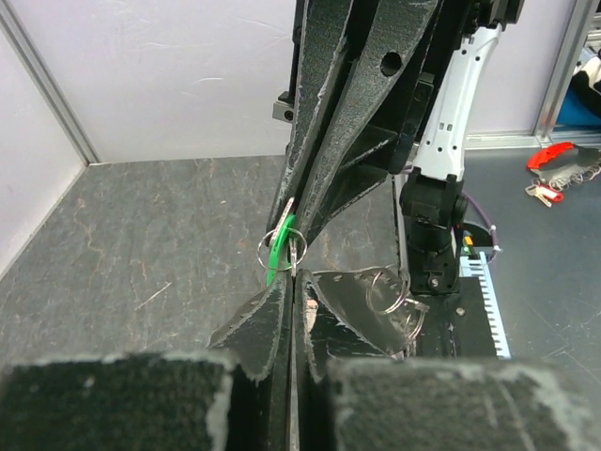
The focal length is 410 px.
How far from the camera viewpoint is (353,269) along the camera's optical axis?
644mm

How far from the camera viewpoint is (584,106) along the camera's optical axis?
0.775m

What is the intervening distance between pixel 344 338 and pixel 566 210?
73.0 centimetres

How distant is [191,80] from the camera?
825 mm

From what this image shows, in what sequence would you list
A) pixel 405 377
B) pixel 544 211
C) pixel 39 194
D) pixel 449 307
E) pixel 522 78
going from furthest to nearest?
1. pixel 39 194
2. pixel 522 78
3. pixel 544 211
4. pixel 449 307
5. pixel 405 377

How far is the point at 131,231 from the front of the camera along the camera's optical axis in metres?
0.770

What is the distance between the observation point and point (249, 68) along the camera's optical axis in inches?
31.27

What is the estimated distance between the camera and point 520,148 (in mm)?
799

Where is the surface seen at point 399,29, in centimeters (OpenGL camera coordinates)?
(3.6, 7.2, -14.8)

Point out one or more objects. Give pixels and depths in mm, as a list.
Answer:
- green key [278, 250]: 151 mm

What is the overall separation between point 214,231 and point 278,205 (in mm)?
606

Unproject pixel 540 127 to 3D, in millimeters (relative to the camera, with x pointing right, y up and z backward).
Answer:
(476, 195, -803)

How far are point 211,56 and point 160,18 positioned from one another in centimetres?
11.1

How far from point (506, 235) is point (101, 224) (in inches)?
29.15

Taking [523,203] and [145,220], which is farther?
[145,220]

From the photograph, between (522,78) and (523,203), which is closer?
(523,203)

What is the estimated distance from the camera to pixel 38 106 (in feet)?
2.783

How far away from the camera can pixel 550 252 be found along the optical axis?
0.616 metres
